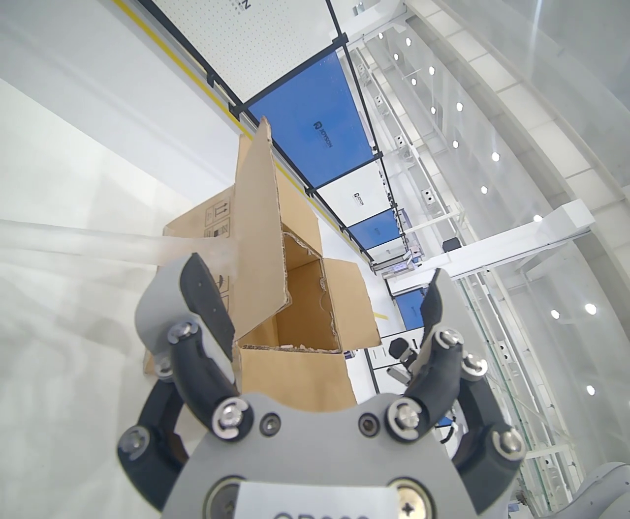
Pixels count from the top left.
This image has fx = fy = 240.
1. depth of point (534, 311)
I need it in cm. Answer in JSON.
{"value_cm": 554.1}
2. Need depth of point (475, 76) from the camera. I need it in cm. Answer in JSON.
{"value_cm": 507.7}
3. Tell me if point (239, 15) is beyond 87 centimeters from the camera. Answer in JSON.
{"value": true}
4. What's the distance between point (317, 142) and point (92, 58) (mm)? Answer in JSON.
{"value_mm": 2010}
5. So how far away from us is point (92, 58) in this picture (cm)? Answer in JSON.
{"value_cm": 97.9}
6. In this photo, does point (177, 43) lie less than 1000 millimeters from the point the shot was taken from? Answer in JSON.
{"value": false}
